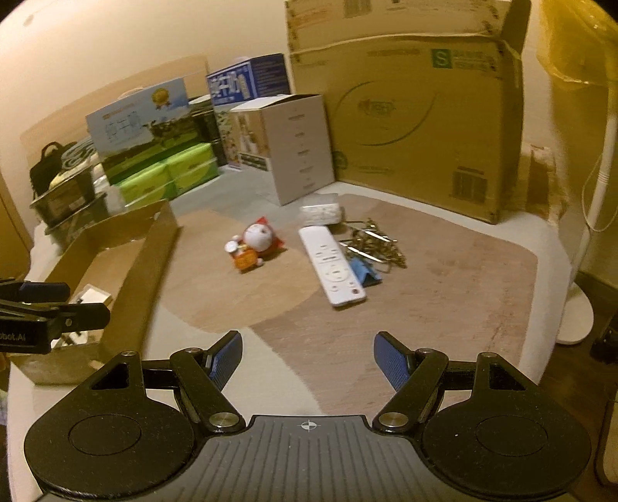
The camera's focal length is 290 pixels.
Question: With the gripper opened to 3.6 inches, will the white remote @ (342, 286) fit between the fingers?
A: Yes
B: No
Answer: A

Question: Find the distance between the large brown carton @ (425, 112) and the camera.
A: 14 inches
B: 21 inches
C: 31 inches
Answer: A

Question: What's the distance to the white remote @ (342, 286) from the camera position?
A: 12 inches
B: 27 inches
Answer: A

